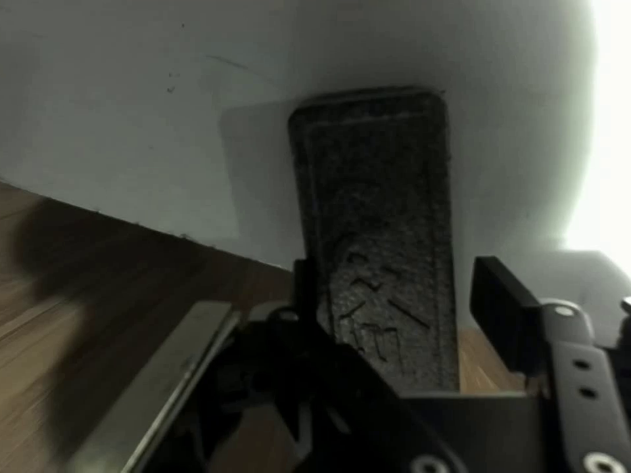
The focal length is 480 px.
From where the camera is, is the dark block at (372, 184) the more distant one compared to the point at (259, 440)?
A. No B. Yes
A.
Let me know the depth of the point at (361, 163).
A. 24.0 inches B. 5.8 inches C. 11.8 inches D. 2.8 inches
B.
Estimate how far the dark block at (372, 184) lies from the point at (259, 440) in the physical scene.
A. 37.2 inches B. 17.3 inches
B.
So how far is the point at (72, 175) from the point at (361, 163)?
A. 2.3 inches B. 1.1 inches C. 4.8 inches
C.
